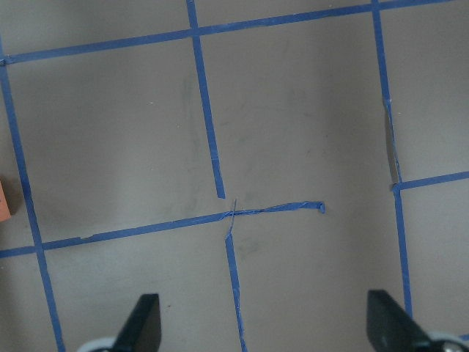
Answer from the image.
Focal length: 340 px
the orange block seen at [5, 215] L/R: left
the orange block seen at [5, 215] depth value: 41 centimeters
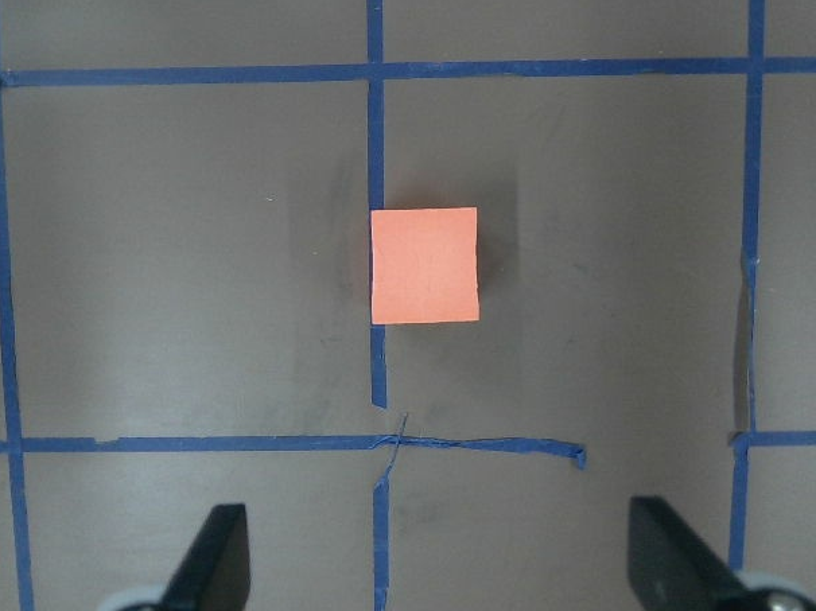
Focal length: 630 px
the orange block seen at [426, 248] depth value: 34 centimeters
